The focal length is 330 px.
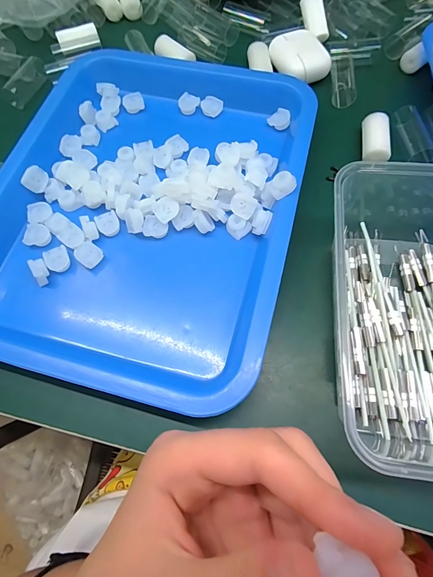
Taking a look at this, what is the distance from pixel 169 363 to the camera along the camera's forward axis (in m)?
0.215

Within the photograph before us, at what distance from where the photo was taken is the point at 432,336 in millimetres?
209

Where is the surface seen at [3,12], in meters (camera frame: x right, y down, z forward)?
(-0.214, -0.277, 0.330)

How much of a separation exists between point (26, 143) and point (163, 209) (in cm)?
12.9

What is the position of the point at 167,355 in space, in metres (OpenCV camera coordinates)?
(-0.033, 0.045, 0.218)

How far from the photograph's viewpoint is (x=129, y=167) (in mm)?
272

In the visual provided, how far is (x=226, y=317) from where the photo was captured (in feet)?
0.748

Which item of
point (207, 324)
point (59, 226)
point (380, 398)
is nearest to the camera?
point (380, 398)

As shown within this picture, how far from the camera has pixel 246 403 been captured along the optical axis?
207 mm

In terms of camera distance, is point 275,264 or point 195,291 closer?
point 275,264

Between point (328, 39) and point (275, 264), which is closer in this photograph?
point (275, 264)

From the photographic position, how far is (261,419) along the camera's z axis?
20.6cm

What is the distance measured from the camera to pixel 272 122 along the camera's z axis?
293mm

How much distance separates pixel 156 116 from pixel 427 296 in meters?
0.273

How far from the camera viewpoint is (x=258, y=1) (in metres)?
0.356

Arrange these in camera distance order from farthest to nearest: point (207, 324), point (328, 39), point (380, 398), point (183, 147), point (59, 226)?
point (328, 39) → point (183, 147) → point (59, 226) → point (207, 324) → point (380, 398)

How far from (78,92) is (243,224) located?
19.9 cm

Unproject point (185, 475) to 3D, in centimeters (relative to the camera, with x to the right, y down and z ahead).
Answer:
(-1.1, 6.5, 11.4)

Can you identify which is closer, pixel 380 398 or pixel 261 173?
pixel 380 398

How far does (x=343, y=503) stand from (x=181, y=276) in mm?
182

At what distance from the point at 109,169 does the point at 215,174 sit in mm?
94

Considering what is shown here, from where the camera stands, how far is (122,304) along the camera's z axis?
0.775 ft

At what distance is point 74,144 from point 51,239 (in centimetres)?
9.4
